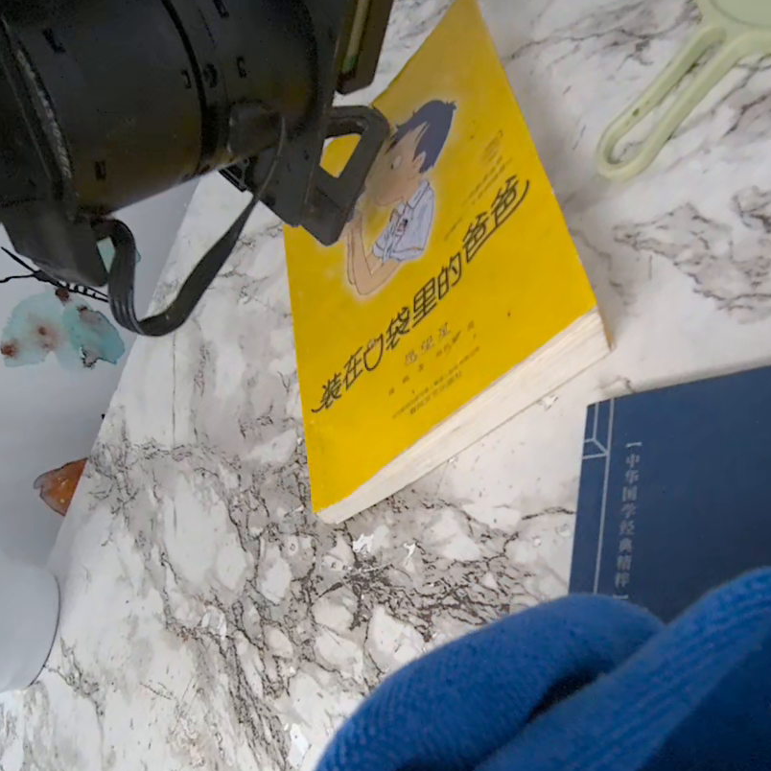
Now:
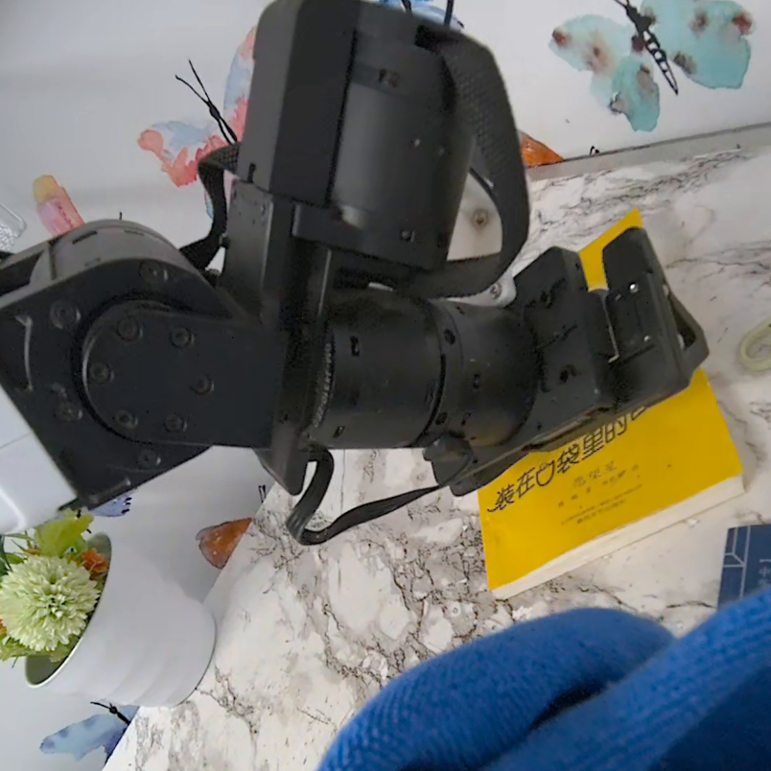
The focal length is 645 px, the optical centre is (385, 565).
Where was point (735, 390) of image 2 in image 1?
[595, 213]
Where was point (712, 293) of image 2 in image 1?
[565, 83]
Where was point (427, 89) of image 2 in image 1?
moved
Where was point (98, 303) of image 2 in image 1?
moved
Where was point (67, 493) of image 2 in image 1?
moved
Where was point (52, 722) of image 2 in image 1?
out of view
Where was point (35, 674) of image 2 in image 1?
out of view
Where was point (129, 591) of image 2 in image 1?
out of view
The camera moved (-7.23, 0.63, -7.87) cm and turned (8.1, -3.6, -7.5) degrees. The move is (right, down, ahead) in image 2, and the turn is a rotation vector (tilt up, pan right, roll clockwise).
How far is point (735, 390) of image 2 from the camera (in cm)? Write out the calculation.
Match in image 1: (595, 213)
Lens distortion: small, but non-square pixels can throw off triangulation
Estimated depth ≈ 34.1 cm
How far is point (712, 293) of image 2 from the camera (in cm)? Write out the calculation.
Match in image 1: (565, 83)
Lens distortion: small, but non-square pixels can throw off triangulation
Estimated depth ≈ 37.9 cm
